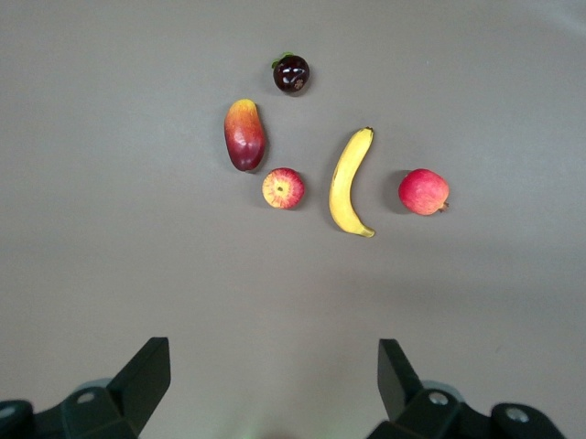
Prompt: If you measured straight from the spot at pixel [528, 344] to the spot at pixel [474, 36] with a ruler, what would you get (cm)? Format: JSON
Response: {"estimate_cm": 56.1}

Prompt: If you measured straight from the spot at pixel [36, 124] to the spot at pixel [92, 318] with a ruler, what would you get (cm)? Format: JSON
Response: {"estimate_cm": 39.0}

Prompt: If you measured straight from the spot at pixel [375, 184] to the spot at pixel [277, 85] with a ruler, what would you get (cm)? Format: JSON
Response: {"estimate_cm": 24.1}

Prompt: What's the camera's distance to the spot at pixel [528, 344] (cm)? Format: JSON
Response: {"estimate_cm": 65.4}

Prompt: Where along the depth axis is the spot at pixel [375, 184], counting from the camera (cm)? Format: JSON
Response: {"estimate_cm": 63.8}

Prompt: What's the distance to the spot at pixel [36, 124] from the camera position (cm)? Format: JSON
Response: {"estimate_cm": 66.5}

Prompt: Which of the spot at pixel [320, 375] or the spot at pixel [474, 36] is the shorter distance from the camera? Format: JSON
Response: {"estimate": "spot at pixel [474, 36]"}

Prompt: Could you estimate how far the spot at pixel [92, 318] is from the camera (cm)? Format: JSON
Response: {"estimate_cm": 70.8}

